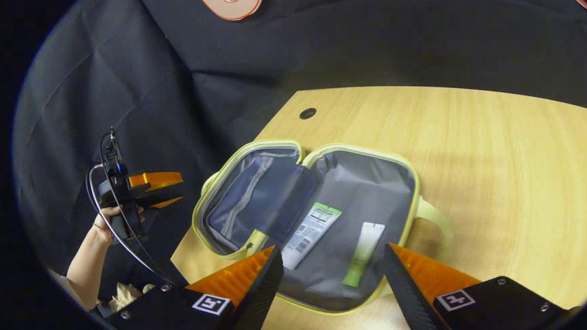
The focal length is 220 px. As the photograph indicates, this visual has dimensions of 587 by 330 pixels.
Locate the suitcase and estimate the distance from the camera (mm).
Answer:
(359, 179), 389 mm

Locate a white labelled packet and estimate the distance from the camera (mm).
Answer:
(310, 235), 338 mm

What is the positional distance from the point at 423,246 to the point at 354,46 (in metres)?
0.50

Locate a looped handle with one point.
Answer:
(440,222)

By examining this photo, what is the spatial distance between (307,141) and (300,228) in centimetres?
28.3

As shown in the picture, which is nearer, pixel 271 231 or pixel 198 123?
pixel 271 231

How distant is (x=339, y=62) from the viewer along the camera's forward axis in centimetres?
50.6

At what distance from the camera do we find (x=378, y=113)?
49.9 centimetres

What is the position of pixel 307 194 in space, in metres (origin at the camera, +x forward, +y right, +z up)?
(0.402, 0.026, -0.063)

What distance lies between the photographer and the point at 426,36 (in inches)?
12.31

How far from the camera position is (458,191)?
0.927 ft

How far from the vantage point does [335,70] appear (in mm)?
541

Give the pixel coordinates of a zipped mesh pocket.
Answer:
(251,196)

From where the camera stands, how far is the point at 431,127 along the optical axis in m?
0.39

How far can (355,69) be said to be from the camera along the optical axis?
509 mm

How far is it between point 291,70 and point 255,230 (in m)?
0.52

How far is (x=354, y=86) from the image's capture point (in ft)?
1.91

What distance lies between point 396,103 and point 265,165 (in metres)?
0.37

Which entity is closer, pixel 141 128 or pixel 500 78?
pixel 500 78

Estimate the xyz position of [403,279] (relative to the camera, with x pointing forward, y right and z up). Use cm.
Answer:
(9.4, 5.8, -7.4)

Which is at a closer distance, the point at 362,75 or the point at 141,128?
the point at 362,75
